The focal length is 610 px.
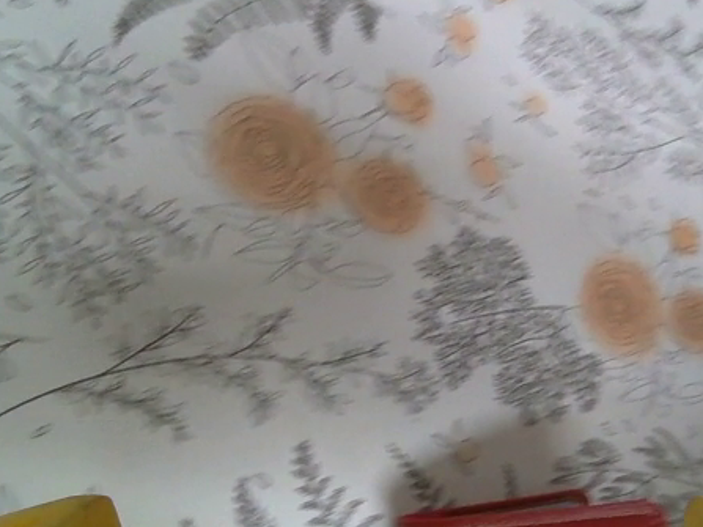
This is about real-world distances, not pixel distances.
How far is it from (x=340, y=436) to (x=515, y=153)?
0.422ft

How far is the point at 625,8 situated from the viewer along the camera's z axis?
0.932ft

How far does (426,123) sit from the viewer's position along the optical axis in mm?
227

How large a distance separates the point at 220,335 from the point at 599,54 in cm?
20.8

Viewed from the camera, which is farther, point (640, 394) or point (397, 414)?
point (640, 394)

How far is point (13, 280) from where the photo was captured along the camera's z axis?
0.169 meters

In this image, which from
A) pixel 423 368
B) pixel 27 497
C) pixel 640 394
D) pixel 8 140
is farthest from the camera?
pixel 640 394

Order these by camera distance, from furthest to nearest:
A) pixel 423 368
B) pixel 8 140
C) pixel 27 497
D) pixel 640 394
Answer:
pixel 640 394
pixel 423 368
pixel 8 140
pixel 27 497

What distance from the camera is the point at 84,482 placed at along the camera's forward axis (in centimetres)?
16.1

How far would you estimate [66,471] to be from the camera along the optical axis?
0.161 metres

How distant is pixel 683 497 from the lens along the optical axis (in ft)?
0.730

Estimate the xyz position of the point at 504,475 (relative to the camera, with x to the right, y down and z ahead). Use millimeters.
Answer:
(52, 72, 200)

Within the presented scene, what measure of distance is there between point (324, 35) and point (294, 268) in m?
0.087

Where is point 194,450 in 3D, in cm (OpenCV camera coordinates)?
(-4.3, 5.2, 17.2)

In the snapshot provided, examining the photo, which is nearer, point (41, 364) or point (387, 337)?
point (41, 364)

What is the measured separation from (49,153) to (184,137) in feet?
0.122

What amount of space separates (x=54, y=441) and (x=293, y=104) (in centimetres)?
12.4

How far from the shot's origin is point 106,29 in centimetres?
19.6

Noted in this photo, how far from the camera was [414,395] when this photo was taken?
197 millimetres

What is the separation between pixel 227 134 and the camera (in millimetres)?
200

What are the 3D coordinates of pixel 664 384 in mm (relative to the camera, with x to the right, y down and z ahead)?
(127, 49, 234)

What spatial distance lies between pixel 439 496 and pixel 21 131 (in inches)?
6.42

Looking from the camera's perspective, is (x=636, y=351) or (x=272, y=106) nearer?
(x=272, y=106)
